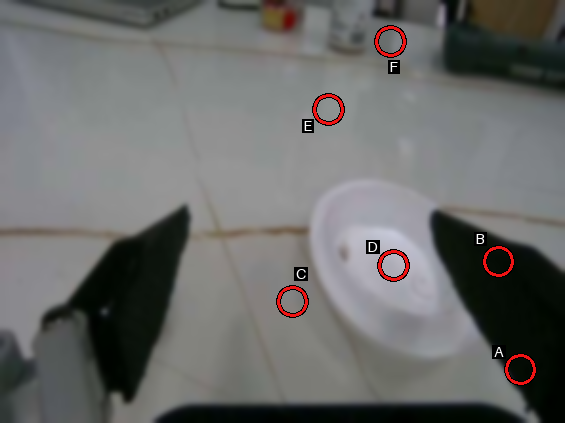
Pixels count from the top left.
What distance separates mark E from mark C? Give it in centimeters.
19.0 cm
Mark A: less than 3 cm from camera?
no
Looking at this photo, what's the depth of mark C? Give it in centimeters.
15.5 cm
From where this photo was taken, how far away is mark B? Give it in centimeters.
8.4 cm
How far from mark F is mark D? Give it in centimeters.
38.8 cm
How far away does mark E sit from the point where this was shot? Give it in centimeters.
29.7 cm
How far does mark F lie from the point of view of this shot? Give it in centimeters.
45.0 cm
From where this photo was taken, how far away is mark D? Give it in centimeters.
15.5 cm
